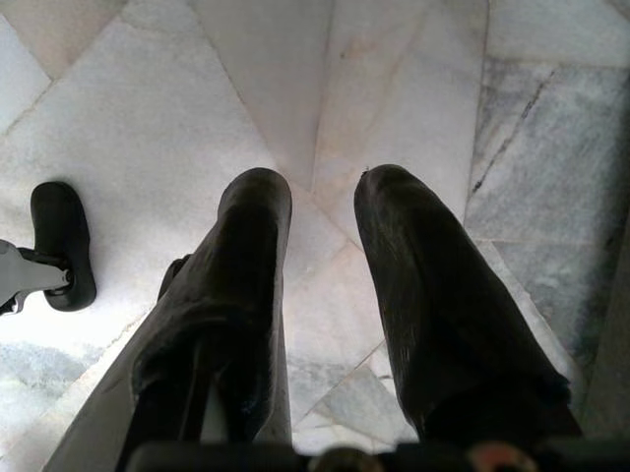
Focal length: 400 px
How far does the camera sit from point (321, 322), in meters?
Somewhere near 0.663 meters.
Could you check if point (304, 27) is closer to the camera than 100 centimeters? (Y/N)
Y.
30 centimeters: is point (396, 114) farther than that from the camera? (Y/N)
Y.
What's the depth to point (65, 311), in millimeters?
Somewhere near 598 millimeters.
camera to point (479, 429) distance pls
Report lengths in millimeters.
Approximately 74 millimeters.
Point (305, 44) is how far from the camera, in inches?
The depth is 23.6 inches.
